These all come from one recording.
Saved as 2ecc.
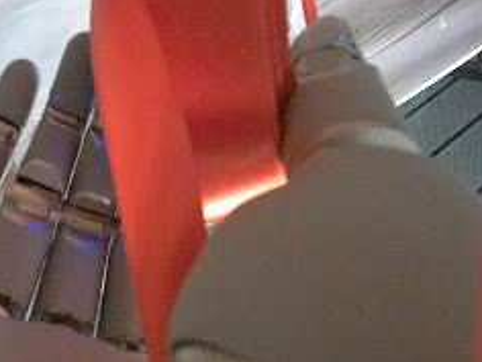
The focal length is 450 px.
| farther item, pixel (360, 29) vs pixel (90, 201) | pixel (360, 29) |
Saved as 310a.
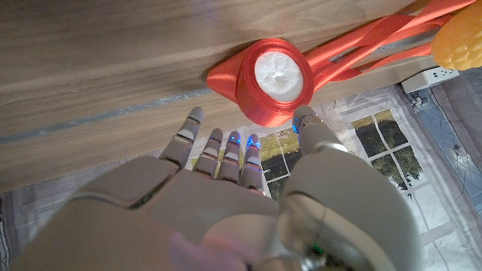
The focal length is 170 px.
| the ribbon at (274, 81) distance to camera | 183 millimeters |
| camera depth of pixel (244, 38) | 177 millimeters |
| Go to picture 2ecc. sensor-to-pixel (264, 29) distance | 96 millimeters |
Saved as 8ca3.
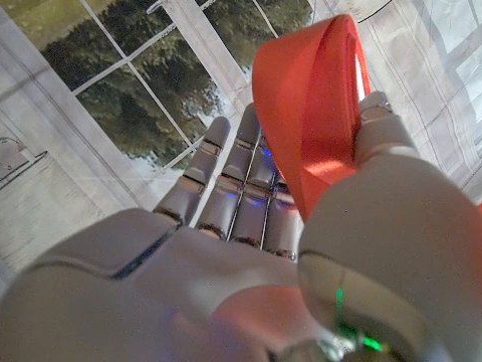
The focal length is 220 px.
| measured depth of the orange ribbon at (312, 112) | 93 millimeters |
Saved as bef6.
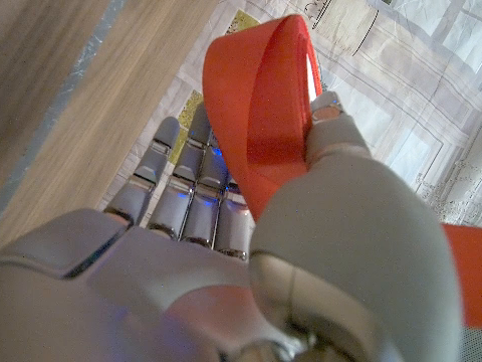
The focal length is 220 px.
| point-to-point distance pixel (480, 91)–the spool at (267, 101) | 771 millimeters |
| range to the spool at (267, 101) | 97 millimeters |
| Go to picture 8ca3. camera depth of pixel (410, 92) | 369 millimeters |
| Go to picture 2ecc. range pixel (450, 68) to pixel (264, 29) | 836 millimeters |
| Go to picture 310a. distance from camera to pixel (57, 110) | 193 millimeters |
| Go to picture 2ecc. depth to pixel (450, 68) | 863 millimeters |
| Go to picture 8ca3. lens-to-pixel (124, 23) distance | 314 millimeters |
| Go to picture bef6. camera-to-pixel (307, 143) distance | 95 millimeters |
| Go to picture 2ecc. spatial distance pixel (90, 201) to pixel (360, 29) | 633 millimeters |
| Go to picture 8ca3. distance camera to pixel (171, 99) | 323 millimeters |
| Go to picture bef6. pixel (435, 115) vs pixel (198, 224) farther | pixel (435, 115) |
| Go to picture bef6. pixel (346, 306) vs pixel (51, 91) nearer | pixel (346, 306) |
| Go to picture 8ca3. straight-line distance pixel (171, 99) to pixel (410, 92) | 398 millimeters |
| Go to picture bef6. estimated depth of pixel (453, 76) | 589 millimeters |
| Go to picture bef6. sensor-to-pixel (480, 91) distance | 609 millimeters |
